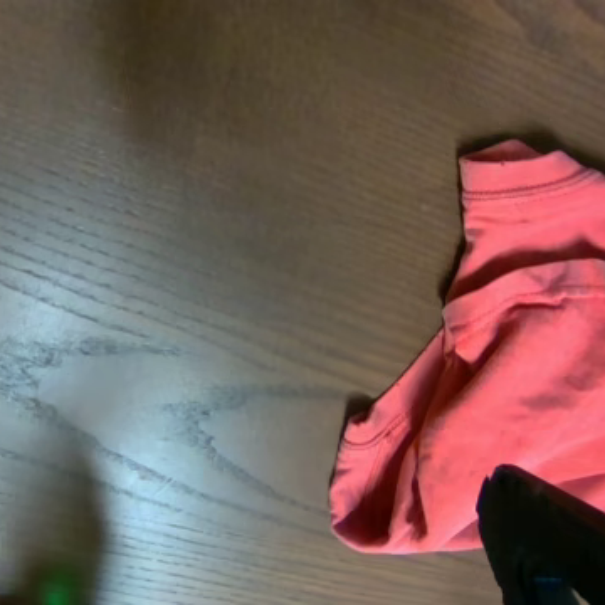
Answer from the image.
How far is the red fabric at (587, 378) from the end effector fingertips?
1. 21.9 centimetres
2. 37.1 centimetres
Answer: 1. 21.9 centimetres
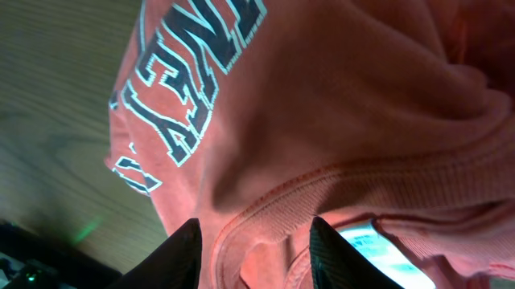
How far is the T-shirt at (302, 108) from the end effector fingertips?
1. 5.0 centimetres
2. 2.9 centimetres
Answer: 1. 5.0 centimetres
